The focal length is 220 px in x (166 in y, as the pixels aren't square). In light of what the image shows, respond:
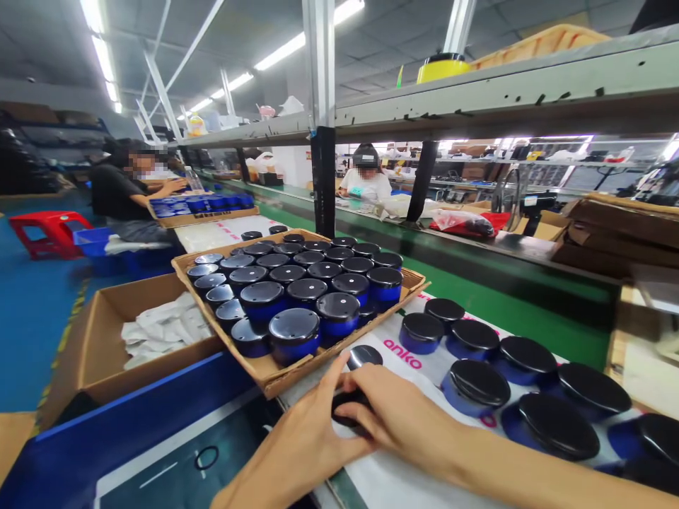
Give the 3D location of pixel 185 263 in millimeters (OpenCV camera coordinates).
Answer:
(-358, 28, 536)

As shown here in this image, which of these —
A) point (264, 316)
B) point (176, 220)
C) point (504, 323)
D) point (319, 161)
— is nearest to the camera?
point (264, 316)

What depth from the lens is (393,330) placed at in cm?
35.9

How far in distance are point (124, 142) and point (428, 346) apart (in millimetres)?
1935

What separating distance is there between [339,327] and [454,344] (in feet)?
0.558

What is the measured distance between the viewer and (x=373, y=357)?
30.5cm

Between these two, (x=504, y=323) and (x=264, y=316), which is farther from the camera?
(x=504, y=323)

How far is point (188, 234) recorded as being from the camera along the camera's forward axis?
838 mm

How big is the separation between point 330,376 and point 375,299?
0.157 m

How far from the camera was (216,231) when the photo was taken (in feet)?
2.823

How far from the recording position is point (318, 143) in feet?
1.588

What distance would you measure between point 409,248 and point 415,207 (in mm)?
227

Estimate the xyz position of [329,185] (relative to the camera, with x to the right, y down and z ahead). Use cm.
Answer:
(-2.3, -22.5, 54.5)

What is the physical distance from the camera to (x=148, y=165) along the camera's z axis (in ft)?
4.488

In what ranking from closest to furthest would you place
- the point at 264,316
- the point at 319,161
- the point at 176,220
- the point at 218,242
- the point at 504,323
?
1. the point at 264,316
2. the point at 504,323
3. the point at 319,161
4. the point at 218,242
5. the point at 176,220

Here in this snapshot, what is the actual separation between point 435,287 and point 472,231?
17.88 inches

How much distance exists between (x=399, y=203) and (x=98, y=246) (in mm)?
2342

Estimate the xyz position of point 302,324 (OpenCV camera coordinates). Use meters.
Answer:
(-0.042, 0.107, 0.260)

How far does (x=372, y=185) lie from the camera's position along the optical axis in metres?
1.544

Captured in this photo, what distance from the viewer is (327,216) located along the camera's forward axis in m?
0.589

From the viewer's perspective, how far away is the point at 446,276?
569mm

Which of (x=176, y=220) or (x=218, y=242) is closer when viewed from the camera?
(x=218, y=242)

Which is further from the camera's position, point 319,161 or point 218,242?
point 218,242
